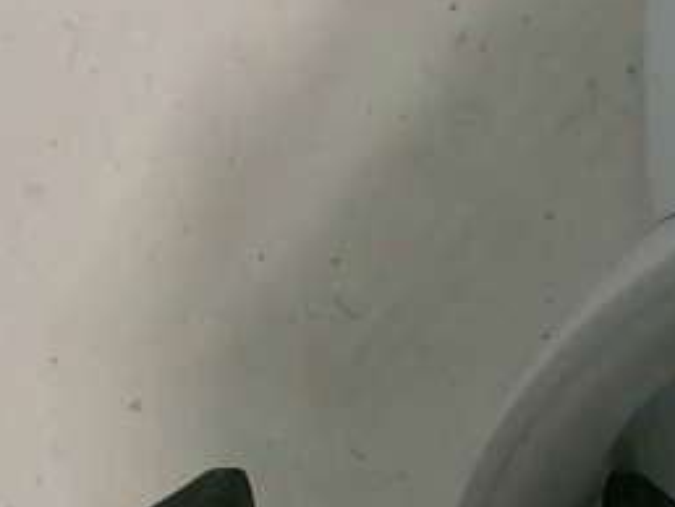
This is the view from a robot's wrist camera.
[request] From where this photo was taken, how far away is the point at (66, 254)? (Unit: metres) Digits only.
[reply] 0.159
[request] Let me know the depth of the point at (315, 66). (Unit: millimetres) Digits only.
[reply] 132
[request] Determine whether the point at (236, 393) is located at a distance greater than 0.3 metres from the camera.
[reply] No
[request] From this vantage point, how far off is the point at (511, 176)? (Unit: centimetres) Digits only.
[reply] 12.8
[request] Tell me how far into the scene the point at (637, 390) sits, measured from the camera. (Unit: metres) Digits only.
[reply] 0.122
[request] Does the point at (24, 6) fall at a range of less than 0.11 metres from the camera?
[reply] No
